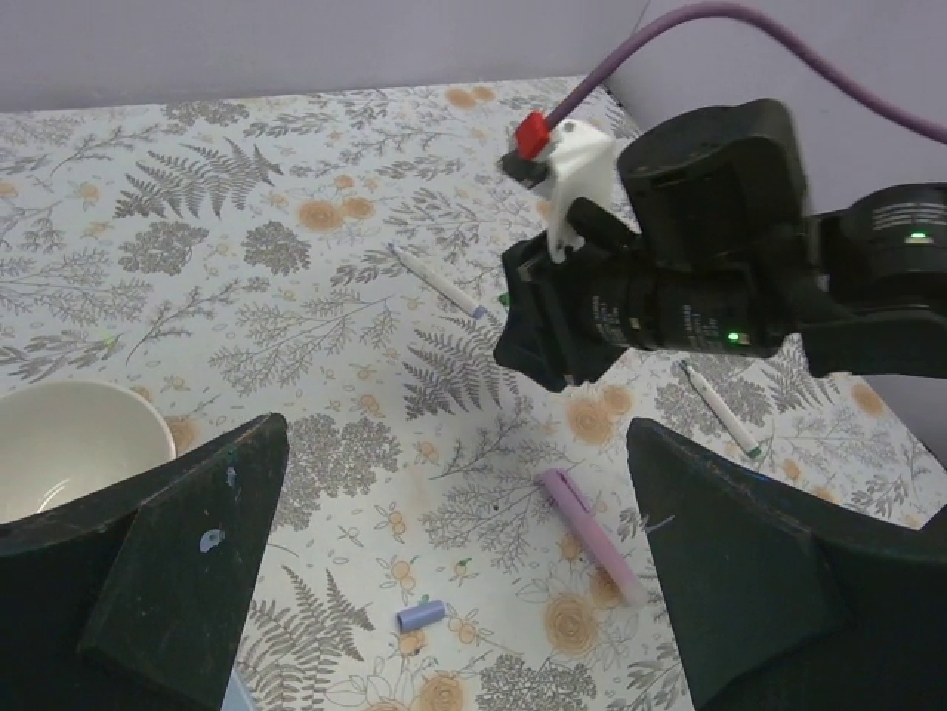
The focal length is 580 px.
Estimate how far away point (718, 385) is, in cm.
58.5
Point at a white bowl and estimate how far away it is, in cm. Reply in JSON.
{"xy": [74, 436], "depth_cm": 33.0}
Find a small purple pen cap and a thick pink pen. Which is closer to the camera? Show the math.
Small purple pen cap: at (429, 613), depth ≈ 37.9 cm
Thick pink pen: at (573, 504), depth ≈ 45.5 cm
Comparison: 37.9 < 45.5
Closer: small purple pen cap
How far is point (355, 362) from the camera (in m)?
0.476
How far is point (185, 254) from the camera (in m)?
0.484
